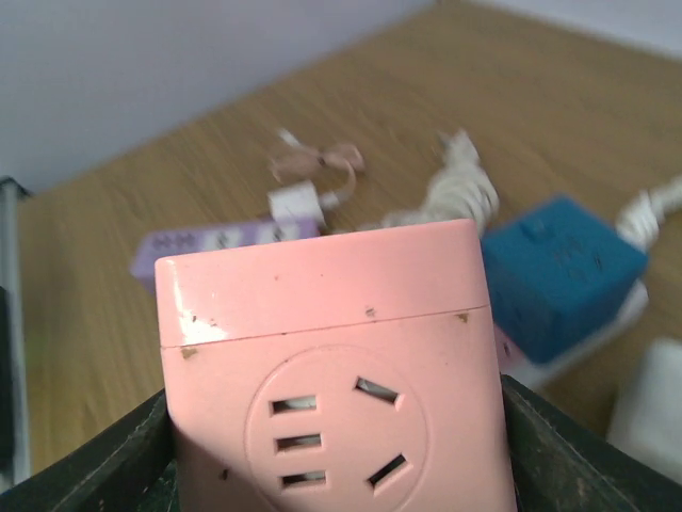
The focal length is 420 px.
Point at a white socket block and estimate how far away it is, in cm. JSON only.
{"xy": [645, 431], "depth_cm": 18.2}
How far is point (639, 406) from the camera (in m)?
0.191
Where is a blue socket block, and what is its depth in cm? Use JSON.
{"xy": [562, 272], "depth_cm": 20.2}
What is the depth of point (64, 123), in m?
0.540
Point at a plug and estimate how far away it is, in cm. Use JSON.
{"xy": [333, 376], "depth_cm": 7.4}
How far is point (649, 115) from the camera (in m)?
0.396
